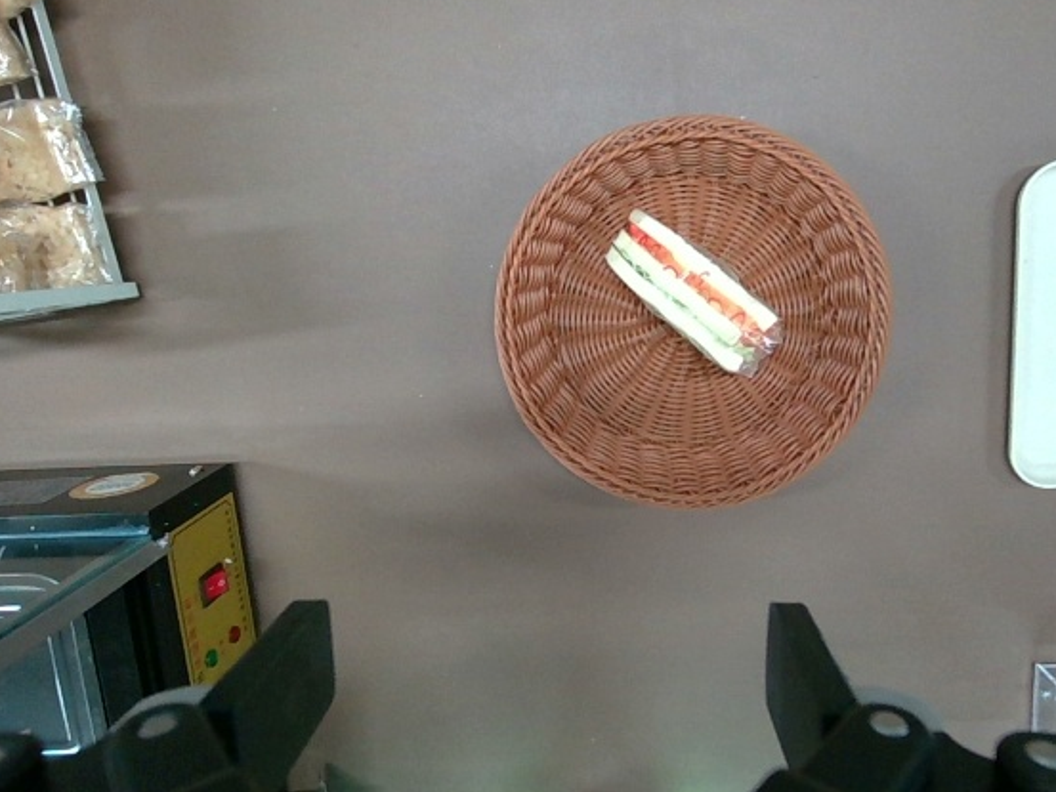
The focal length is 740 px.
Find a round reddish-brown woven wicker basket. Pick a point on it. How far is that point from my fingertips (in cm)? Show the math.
Where the fingertips would meet: pixel (555, 613), depth ≈ 16.3 cm
Round reddish-brown woven wicker basket: pixel (568, 386), depth ≈ 60.1 cm
Forward = object depth − fingertip depth = 60.1 − 16.3 = 43.8 cm
Right of the fingertips ≈ -2.2 cm
Down from the fingertips ≈ -4.4 cm
Total distance = √(forward² + right² + down²) = √(43.8² + (-2.2)² + (-4.4)²) = 44.1 cm
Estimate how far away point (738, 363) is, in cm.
47.7
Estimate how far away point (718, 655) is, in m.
0.663
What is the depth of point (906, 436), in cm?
61.8
